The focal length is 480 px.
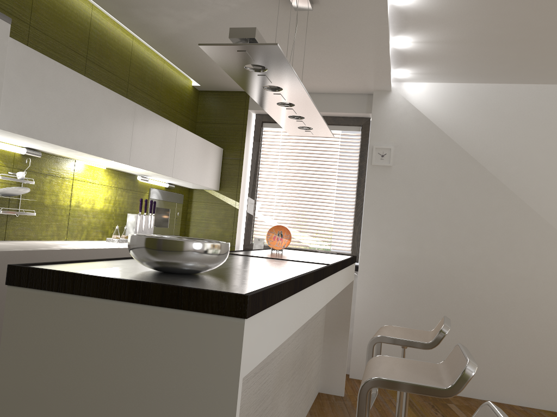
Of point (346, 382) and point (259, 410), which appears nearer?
point (259, 410)

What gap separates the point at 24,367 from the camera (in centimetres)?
123

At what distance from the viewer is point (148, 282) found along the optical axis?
1.17 m

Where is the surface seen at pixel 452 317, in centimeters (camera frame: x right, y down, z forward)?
(153, 95, 422)

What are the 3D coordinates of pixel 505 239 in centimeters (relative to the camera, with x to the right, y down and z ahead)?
(195, 27, 416)

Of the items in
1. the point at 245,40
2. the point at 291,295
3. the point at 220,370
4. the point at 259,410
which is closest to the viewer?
the point at 220,370

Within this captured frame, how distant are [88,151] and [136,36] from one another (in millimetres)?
1407

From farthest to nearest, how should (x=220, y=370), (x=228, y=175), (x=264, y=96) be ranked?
(x=228, y=175), (x=264, y=96), (x=220, y=370)

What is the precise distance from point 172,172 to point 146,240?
2.60 meters

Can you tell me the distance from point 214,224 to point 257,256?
2.26 metres

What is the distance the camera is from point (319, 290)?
2160mm

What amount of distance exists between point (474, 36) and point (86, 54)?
2.67m

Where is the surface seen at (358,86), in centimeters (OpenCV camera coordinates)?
(73, -112, 443)

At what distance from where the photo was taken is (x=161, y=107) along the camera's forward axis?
432cm

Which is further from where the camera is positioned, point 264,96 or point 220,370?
point 264,96

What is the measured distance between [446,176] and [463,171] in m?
0.14

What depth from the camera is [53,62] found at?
250cm

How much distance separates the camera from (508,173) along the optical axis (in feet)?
13.7

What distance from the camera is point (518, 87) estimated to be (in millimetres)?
4218

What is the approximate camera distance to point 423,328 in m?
4.28

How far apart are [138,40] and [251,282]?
122 inches

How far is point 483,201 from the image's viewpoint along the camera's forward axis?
13.9ft

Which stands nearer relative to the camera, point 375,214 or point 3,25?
point 3,25
